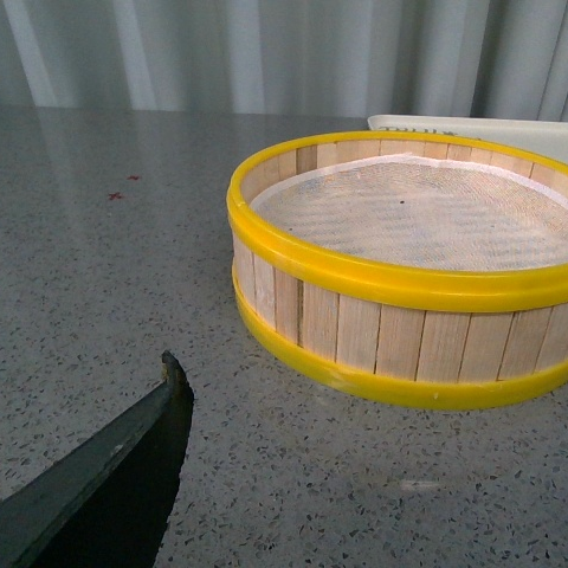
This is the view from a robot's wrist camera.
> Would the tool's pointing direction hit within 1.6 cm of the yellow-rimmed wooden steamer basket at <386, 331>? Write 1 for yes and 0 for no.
0
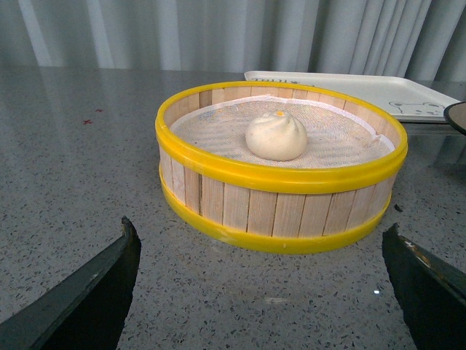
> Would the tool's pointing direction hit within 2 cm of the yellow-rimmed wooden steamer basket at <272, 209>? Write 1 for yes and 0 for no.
0
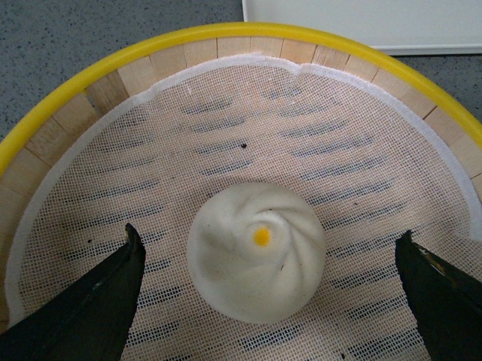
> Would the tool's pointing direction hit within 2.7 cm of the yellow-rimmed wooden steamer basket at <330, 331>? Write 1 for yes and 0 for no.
0
